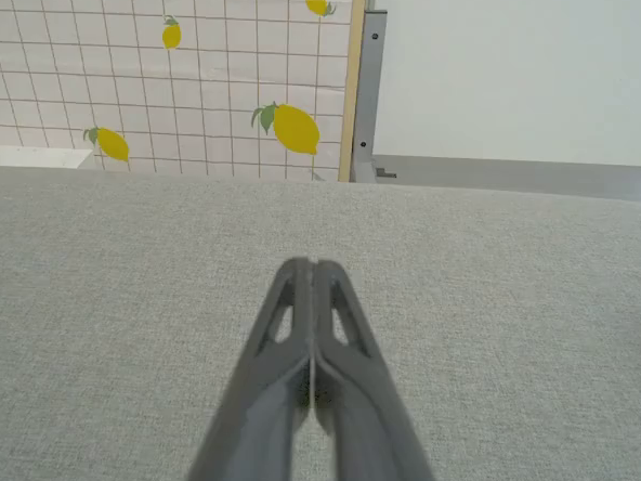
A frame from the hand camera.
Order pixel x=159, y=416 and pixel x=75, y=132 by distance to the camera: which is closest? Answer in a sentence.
Pixel x=159, y=416 is nearer the lens.
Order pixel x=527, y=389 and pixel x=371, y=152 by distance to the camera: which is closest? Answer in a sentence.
Pixel x=527, y=389 is nearer the lens.
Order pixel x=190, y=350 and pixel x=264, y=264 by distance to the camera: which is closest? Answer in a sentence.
Pixel x=190, y=350 is nearer the lens.
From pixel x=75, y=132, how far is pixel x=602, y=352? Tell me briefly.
~91.7 centimeters
